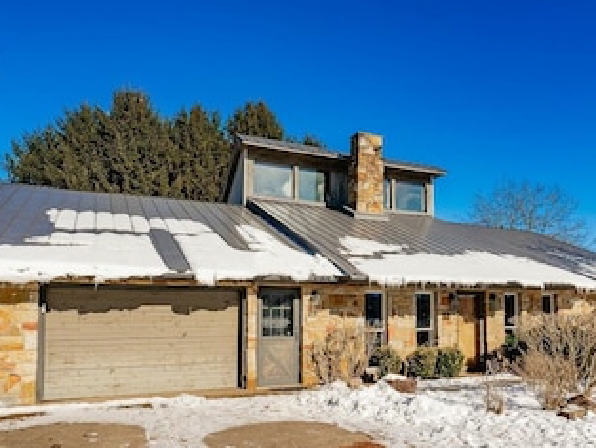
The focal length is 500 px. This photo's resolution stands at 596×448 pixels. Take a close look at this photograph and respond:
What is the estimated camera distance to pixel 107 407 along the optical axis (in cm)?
788

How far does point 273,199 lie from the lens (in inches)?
584

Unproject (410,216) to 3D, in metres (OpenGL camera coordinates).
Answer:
(3.63, 0.18, -15.82)

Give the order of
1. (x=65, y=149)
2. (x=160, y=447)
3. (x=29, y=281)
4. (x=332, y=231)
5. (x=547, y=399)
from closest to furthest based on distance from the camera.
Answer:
1. (x=160, y=447)
2. (x=547, y=399)
3. (x=29, y=281)
4. (x=332, y=231)
5. (x=65, y=149)

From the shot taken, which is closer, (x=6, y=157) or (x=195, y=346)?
(x=195, y=346)

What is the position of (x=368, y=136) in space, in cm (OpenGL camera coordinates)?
(212, 247, -1491)

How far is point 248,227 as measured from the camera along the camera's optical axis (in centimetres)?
1243

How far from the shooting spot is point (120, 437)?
6008 millimetres

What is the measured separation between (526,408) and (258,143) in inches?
394

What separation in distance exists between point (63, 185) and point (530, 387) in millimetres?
20032

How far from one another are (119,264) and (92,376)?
6.86ft

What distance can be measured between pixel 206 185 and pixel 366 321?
14302mm

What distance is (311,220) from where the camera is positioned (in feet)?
44.4

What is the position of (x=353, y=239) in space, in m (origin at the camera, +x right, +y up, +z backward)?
(1.41, -0.43, -12.39)

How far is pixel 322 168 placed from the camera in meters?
15.6

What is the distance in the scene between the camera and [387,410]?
23.3 ft

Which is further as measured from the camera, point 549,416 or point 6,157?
point 6,157

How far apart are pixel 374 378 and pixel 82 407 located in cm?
506

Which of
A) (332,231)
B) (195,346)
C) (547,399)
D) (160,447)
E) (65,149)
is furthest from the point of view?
(65,149)

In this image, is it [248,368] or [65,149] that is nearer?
[248,368]

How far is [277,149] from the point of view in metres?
14.7

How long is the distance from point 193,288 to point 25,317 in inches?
108

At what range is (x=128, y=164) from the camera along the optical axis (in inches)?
884
